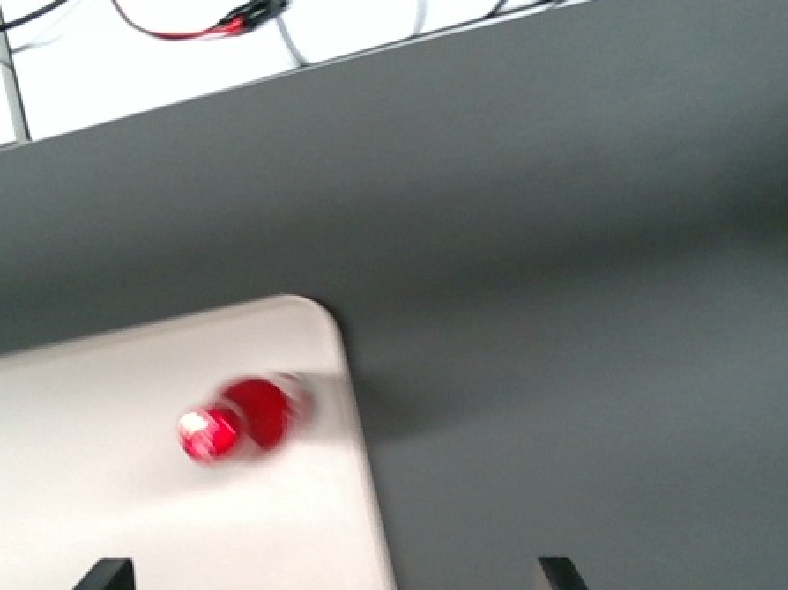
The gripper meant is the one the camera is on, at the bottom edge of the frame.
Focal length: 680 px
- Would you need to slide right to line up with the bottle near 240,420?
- no
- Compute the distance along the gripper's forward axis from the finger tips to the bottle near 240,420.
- Close to 0.253 m.
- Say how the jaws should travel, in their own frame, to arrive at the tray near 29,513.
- Move the gripper 0.248 m left, 0.123 m down and 0.336 m forward.
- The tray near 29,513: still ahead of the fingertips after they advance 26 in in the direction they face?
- no
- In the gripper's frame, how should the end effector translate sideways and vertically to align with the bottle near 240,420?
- Go 0.070 m left and 0.029 m down.
